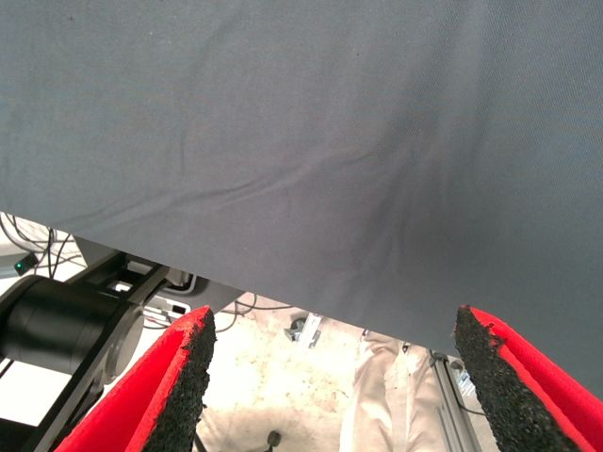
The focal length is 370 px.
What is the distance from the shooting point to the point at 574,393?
6.7 centimetres

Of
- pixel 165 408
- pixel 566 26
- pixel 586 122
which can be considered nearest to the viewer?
pixel 165 408

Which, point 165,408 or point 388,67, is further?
point 388,67

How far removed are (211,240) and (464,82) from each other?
7.81 inches

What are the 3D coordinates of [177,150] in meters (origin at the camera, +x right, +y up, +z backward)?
(-0.084, 0.055, -0.240)

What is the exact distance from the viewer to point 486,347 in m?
0.08

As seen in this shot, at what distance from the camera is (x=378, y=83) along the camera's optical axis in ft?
0.71

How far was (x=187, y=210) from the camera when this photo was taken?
0.26 meters

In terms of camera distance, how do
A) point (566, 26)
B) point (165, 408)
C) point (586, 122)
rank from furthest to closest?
point (586, 122), point (566, 26), point (165, 408)

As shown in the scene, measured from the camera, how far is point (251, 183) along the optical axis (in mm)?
249

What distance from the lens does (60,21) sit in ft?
0.68

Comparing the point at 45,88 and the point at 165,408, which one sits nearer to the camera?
the point at 165,408

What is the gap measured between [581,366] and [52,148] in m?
0.45

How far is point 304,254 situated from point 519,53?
18.4cm

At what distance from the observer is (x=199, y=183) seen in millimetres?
250

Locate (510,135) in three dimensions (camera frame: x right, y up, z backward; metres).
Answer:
(0.130, 0.062, -0.227)

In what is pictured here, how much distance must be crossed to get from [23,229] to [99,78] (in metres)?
1.50

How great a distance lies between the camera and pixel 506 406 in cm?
7.5

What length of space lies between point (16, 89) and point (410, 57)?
0.24m

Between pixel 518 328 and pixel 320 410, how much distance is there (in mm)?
1737

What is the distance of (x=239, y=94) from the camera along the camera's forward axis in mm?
222

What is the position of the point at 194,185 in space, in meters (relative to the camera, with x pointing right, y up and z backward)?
(-0.075, 0.033, -0.251)

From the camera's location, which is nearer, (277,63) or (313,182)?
(277,63)
